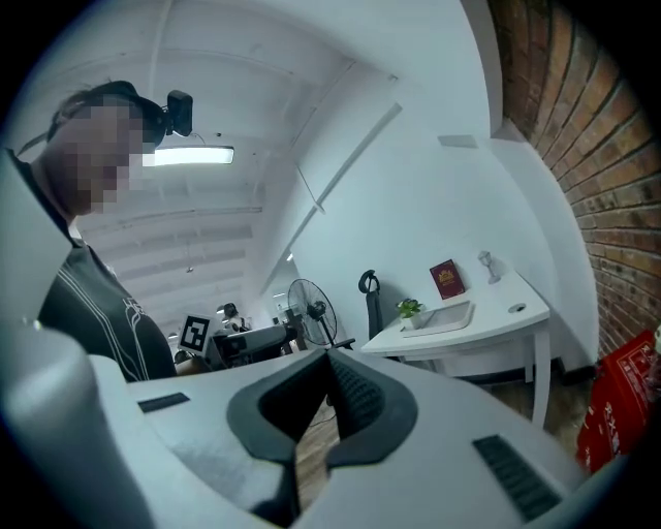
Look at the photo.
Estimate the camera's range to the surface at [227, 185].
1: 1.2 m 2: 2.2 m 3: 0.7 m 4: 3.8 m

2

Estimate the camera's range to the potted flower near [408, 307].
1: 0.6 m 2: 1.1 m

1

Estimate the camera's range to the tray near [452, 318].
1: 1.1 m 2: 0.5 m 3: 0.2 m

2

